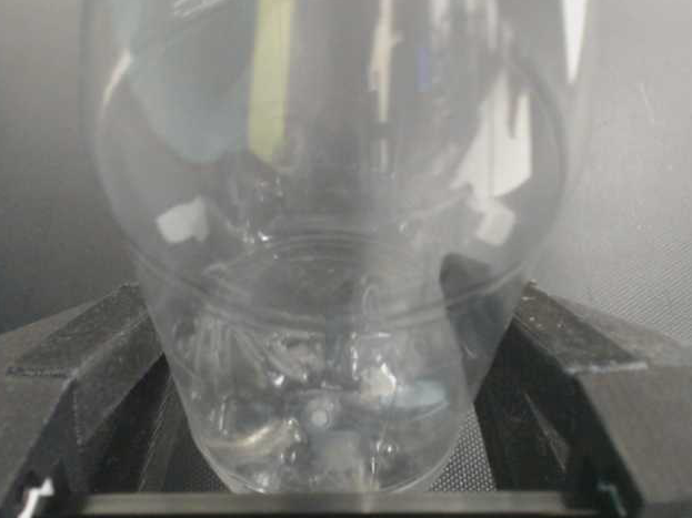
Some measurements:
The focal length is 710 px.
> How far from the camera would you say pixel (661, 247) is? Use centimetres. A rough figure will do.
Around 19 centimetres.
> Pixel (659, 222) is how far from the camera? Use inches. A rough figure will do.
Pixel (659, 222) sits about 8 inches away.
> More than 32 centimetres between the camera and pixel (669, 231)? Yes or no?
No
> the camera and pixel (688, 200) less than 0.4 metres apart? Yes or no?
Yes
